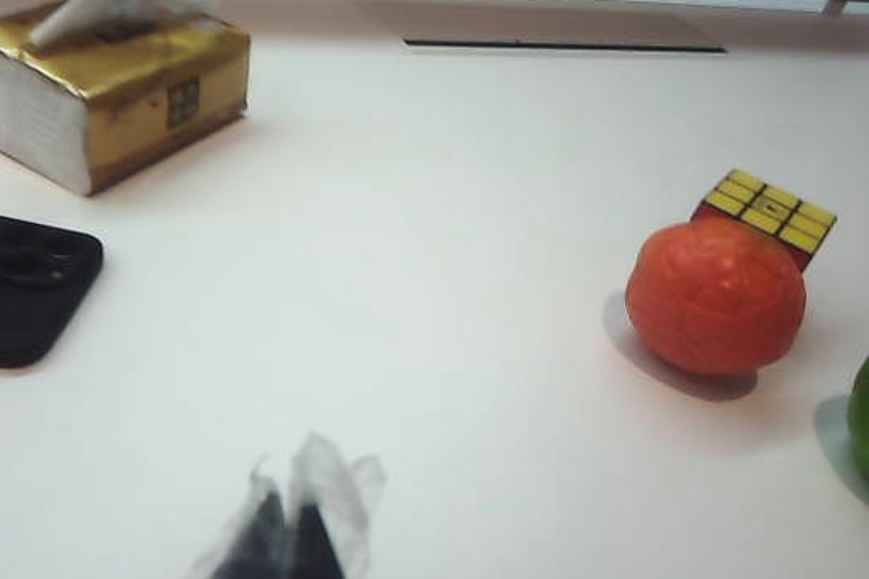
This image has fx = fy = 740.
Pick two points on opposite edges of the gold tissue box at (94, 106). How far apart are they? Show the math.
Real size ≈ 9.3 cm
Edge pixels: (87, 194), (101, 28)
Apparent size = √((101 - 87)² + (194 - 28)²) = 167 px
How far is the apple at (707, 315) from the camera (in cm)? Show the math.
Real size ≈ 6.9 cm
Edge pixels: (684, 368), (747, 226)
Apparent size = √((747 - 684)² + (368 - 226)²) = 155 px
Depth = focal length × real size / apparent size = 740 × 6.9 / 155 = 32.9 cm
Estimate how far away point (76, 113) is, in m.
0.360
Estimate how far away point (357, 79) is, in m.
0.562
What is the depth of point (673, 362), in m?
0.342
